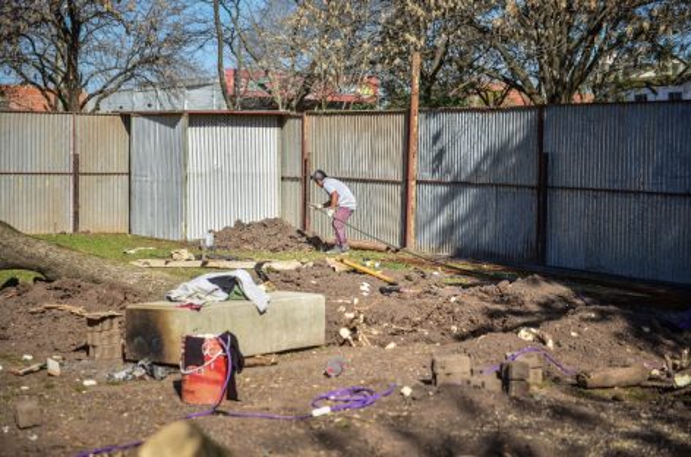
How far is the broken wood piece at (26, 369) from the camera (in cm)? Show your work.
Endpoints: (12, 373), (46, 365)
True size ≈ 34.7 cm
Apparent size = √((46 - 12)² + (373 - 365)²) = 35 px
Focal length ≈ 1030 px
Depth = focal length · true size / apparent size = 1030 · 34.7 / 35 = 1021.2 cm
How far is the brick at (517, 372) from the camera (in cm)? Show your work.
Endpoints: (502, 371), (529, 371)
True size ≈ 24.0 cm
Apparent size = 529 - 502 = 27 px
Depth = focal length · true size / apparent size = 1030 · 24.0 / 27 = 915.6 cm
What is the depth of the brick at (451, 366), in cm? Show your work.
Endpoints: (431, 364), (472, 365)
True size ≈ 35.6 cm
Apparent size = √((472 - 431)² + (365 - 364)²) = 41 px
Depth = focal length · true size / apparent size = 1030 · 35.6 / 41 = 894.3 cm
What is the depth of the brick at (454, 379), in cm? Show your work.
Endpoints: (433, 380), (471, 379)
True size ≈ 33.7 cm
Apparent size = √((471 - 433)² + (380 - 379)²) = 38 px
Depth = focal length · true size / apparent size = 1030 · 33.7 / 38 = 913.4 cm
